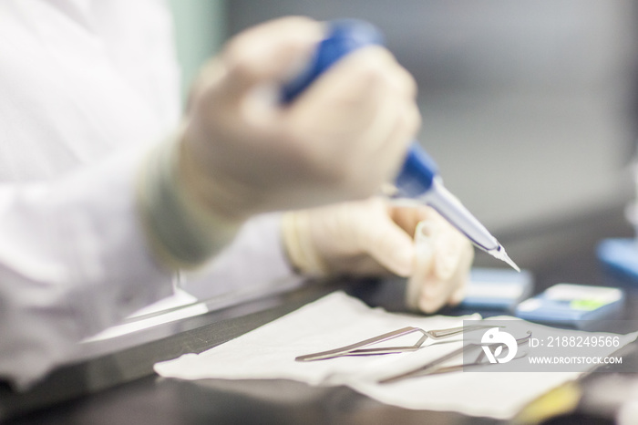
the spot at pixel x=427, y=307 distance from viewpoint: 0.680 meters
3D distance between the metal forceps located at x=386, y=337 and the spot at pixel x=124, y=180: 0.195 meters
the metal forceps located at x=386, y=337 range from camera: 0.575 meters
